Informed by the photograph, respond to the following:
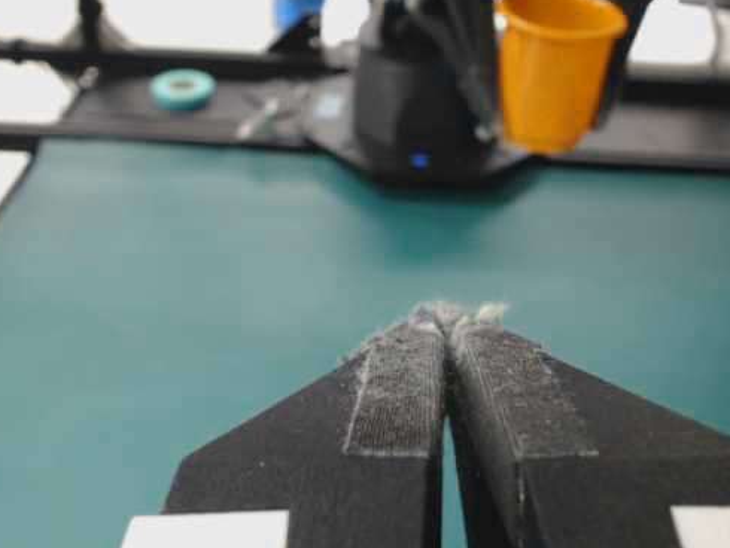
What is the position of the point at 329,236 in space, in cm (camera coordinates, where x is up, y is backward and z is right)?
(2.6, -66.1, -2.4)

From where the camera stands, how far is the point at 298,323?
58.5cm

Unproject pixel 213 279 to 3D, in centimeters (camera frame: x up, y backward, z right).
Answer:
(-0.3, -62.0, -9.6)

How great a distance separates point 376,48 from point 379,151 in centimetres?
7.7

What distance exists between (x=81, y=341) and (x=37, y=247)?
10.6 centimetres

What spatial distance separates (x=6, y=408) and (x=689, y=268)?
429 millimetres

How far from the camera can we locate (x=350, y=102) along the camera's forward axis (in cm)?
78.4

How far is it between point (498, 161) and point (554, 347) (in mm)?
185

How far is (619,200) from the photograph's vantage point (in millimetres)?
706

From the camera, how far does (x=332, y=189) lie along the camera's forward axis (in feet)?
2.328

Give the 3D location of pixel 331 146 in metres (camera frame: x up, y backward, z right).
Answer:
(0.095, -0.723, -0.025)

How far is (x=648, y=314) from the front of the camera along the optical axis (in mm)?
596

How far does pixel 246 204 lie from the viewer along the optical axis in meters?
0.691

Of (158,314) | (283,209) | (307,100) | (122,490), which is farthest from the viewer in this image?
(307,100)

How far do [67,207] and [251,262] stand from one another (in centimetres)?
14.7

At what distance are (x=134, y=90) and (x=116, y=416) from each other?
39.5 cm

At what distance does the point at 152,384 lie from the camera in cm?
54.1

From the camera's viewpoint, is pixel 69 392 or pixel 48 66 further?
pixel 48 66

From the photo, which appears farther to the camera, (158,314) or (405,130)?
(405,130)

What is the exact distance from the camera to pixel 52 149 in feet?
2.455

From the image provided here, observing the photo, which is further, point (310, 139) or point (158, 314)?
point (310, 139)

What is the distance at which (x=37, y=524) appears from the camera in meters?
0.462

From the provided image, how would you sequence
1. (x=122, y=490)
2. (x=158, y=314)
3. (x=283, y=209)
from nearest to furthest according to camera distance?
(x=122, y=490) < (x=158, y=314) < (x=283, y=209)
